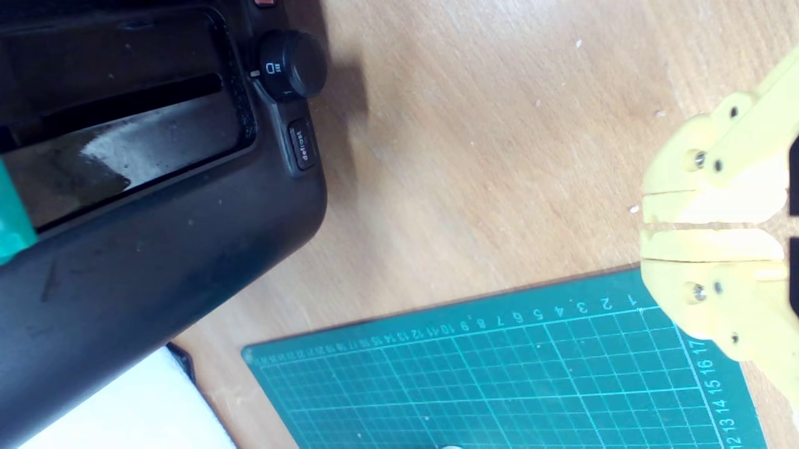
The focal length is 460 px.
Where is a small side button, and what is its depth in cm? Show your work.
Location: (301, 135)
Opposite edges: (296, 120), (309, 168)
Apparent size = sqrt((309 - 296)^2 + (168 - 120)^2) = 50 px
Real size ≈ 3.0 cm
Distance from the camera = focal length * real size / apparent size = 460 * 3.0 / 50 = 27.6 cm
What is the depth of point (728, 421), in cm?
27.9
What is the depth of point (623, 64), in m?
0.232
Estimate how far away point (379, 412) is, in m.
0.444
